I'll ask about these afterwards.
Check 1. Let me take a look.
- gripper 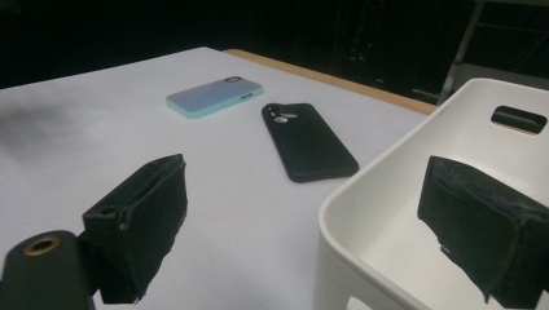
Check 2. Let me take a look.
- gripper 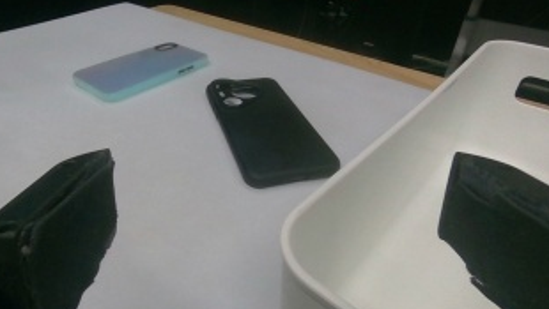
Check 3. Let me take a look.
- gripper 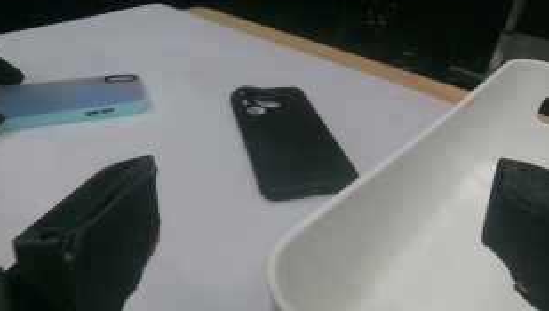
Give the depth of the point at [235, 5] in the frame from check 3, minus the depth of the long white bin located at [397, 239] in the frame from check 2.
138.9 centimeters
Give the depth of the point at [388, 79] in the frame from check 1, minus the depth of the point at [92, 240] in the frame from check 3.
182.7 centimeters
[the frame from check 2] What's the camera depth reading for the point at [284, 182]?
around 28.8 centimeters
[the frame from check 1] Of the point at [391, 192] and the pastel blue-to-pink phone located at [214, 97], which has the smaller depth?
the point at [391, 192]
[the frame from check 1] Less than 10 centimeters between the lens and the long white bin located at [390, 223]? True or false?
false
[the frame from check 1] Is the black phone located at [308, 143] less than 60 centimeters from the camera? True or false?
true
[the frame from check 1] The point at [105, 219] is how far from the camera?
around 5.9 centimeters
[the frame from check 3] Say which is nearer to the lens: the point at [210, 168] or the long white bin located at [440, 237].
the long white bin located at [440, 237]
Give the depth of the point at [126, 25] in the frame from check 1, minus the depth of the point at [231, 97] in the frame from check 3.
65.7 centimeters
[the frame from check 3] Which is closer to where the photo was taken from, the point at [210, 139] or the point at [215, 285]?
the point at [215, 285]
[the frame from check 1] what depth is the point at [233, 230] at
around 23.3 centimeters
